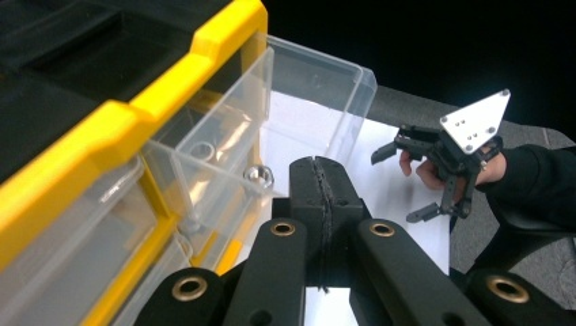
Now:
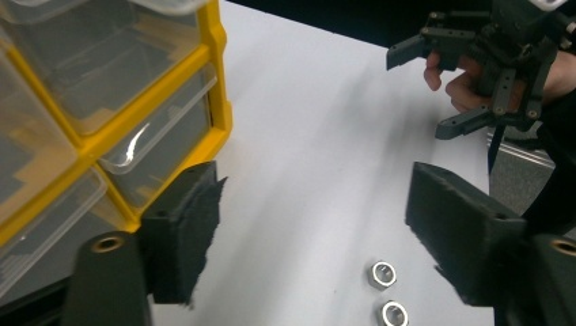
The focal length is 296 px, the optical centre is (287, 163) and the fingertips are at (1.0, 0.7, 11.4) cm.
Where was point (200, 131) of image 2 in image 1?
[243, 212]
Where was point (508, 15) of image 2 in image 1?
[450, 143]
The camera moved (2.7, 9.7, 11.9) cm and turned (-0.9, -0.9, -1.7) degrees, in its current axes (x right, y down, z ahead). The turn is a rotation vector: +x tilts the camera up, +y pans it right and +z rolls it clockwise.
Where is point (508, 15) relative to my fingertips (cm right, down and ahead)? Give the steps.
In image 1: (450, 143)
Lens distortion: small
With the camera's turn undone = (450, 143) rotated by (0.9, 0.9, 1.7) degrees = (457, 143)
Shift in y = 143 - 15 = 128 px
Pixels from centre = 143 - 163 = -20 px
Depth = (focal length * move down - pixels from centre * move ahead) / shift = (296 * 9.7 - (-20) * 11.9) / 128 = (2871.2 - (-238)) / 128 = 3109.2 / 128 = 24.3 cm
Right of the camera ≈ 18.3 cm
Down from the camera ≈ -12.3 cm
From the fingertips = (right, down, depth) - fingertips = (18.3, -12.3, 24.3) - (1.0, 0.7, 11.4) = (17.3, -13.0, 12.9) cm
Would closing now pinch that exact spot? no
